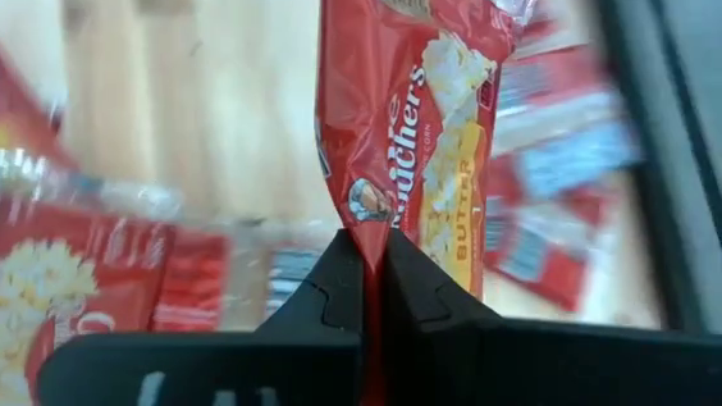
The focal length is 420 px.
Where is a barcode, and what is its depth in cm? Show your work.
Location: (524, 263)
Edge pixels: (516, 277), (540, 236)
Size in pixels = sqrt((540 - 516)^2 + (277 - 236)^2) = 48 px
True size: about 3.3 cm
Depth = focal length * true size / size in pixels = 420 * 3.3 / 48 = 28.9 cm
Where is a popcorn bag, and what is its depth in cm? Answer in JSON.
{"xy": [382, 138], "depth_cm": 9.7}
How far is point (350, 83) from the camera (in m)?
0.095
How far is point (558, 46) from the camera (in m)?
0.312
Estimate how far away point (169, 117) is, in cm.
24.5
